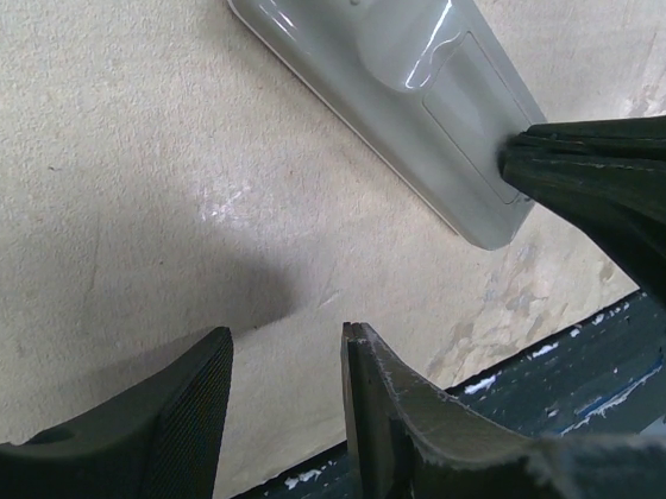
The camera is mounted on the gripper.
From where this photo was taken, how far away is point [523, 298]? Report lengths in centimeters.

Looks like 23.5 cm.

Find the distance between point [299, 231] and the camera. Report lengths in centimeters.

That's 15.5 cm.

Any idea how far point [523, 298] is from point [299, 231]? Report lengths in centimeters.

12.9 cm

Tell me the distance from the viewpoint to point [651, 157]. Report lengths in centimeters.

Point [651, 157] sits about 12.0 cm away.

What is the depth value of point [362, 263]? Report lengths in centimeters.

Roughly 17.3 cm from the viewpoint.

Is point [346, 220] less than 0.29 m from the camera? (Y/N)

Y

